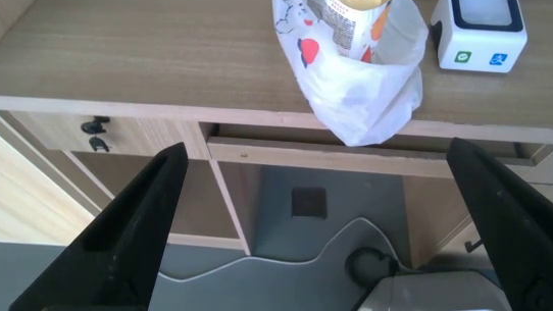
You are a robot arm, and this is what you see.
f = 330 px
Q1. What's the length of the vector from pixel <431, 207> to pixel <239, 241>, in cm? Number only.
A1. 50.7

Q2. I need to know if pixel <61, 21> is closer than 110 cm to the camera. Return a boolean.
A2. True

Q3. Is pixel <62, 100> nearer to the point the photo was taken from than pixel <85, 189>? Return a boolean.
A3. True

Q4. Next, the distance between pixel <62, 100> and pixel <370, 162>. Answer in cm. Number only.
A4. 42.4

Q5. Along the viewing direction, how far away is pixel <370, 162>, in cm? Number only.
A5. 49.9

